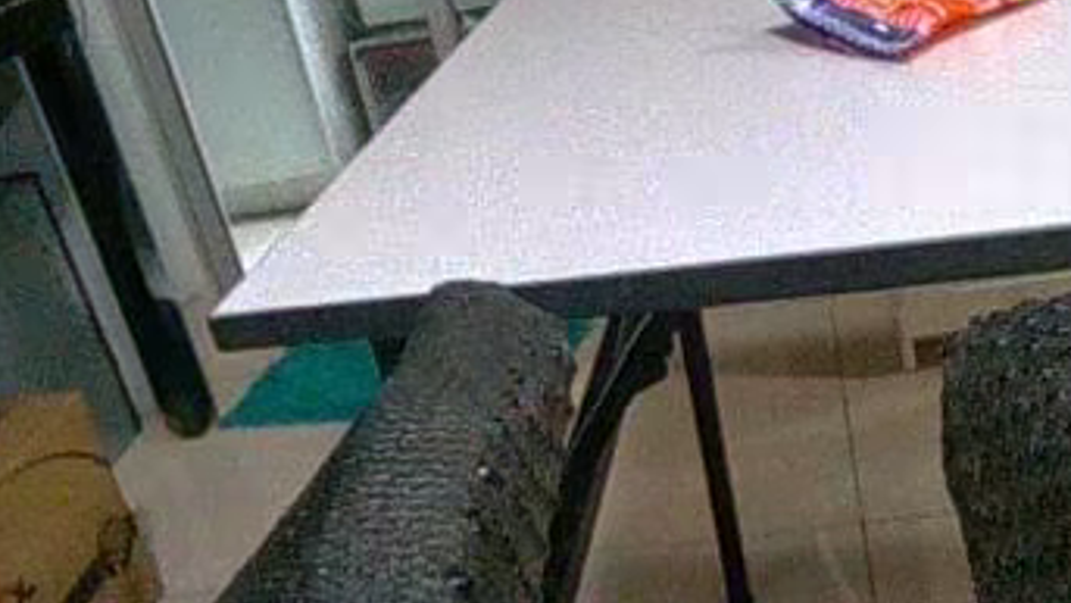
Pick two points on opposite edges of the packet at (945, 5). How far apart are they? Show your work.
True size: about 13.0 cm
Opposite edges: (783, 14), (1036, 1)
Size in pixels = sqrt((1036 - 783)^2 + (14 - 1)^2) = 253 px
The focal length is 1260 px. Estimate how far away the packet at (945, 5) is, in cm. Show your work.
Distance = focal length * true size / size in pixels = 1260 * 13.0 / 253 = 64.7 cm
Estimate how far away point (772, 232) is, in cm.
45.9
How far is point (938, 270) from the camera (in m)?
0.442
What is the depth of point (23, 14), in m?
1.415
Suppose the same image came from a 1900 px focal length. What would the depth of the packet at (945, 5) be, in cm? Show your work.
Distance = focal length * true size / size in pixels = 1900 * 13.0 / 253 = 97.6 cm
